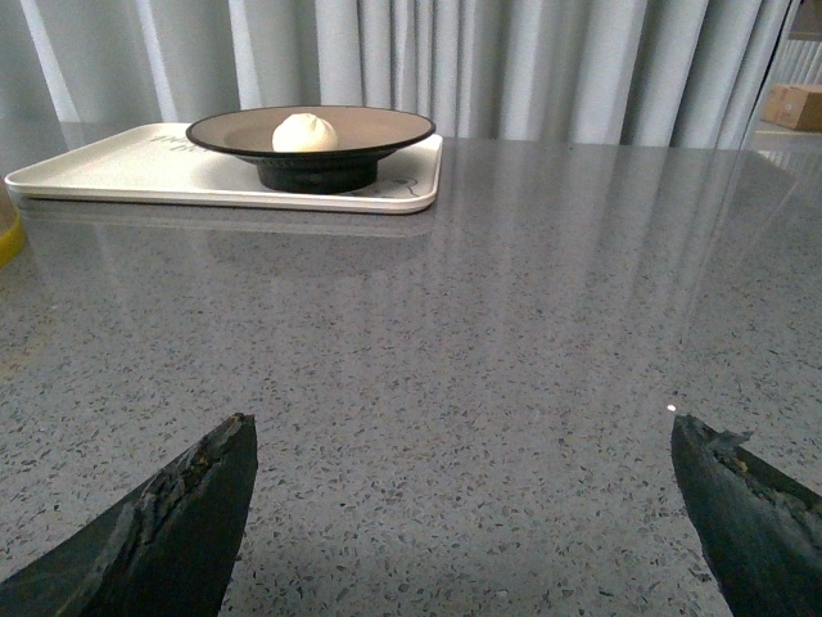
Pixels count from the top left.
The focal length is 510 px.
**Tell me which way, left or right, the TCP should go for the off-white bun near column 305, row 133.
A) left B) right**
A

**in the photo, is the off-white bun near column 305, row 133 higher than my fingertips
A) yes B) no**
A

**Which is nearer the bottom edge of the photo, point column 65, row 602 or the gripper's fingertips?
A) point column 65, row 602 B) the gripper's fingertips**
A

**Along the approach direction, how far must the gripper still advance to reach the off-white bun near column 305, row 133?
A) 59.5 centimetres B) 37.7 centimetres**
B

